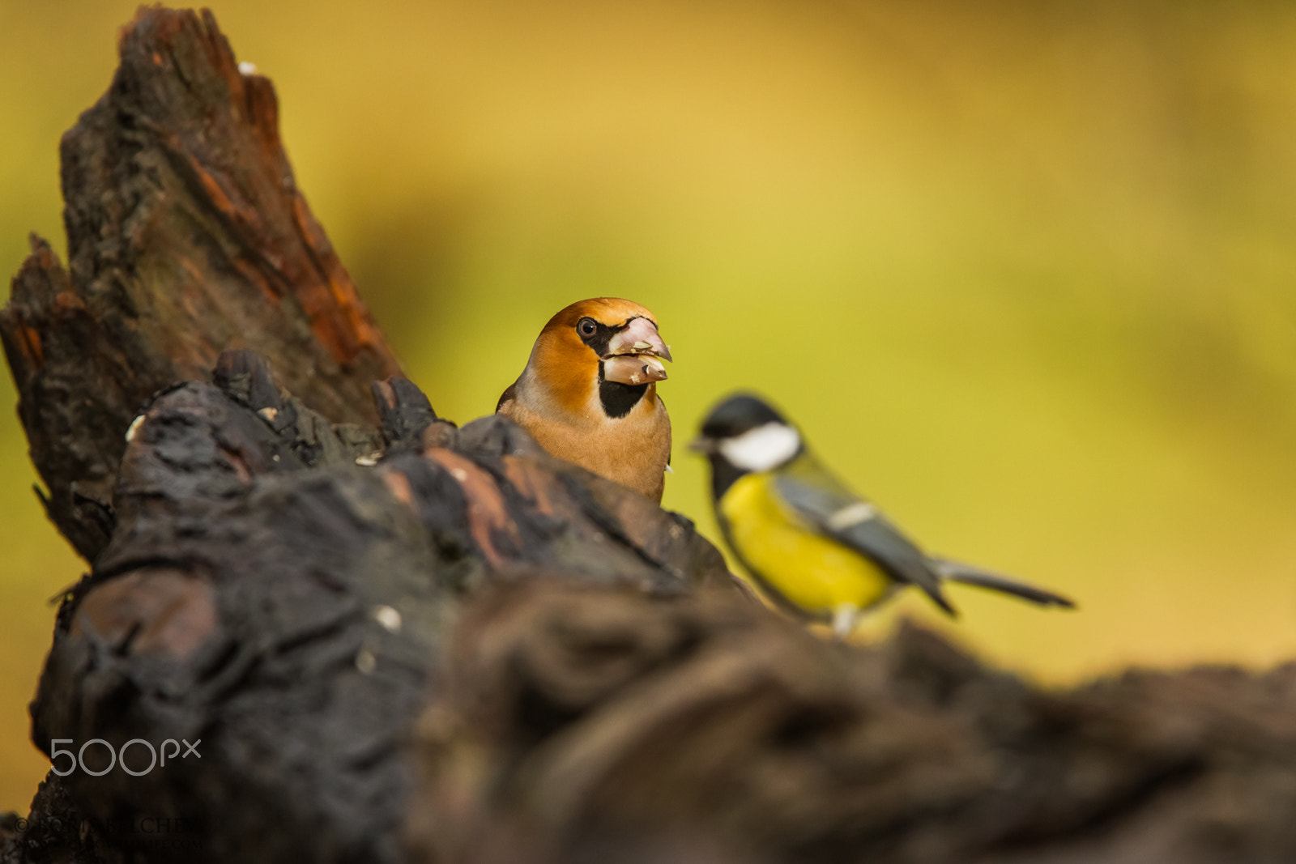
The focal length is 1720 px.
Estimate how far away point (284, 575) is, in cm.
42.3
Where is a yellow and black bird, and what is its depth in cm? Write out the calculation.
Pixel: (816, 525)
Edges: (693, 444), (1072, 605)
Span in pixels = √((1072 - 693)² + (605 - 444)²) = 412 px
Real span ≈ 11.6 cm
Distance = focal length · real span / span in pixels = 1720 · 11.6 / 412 = 48.4 cm
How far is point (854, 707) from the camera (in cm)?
33.4
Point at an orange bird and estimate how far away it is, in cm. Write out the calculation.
Pixel: (599, 393)
Edges: (568, 307), (658, 501)
Span in pixels = √((658 - 568)² + (501 - 307)²) = 214 px
Real span ≈ 8.0 cm
Distance = focal length · real span / span in pixels = 1720 · 8.0 / 214 = 64.3 cm
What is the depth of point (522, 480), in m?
0.477
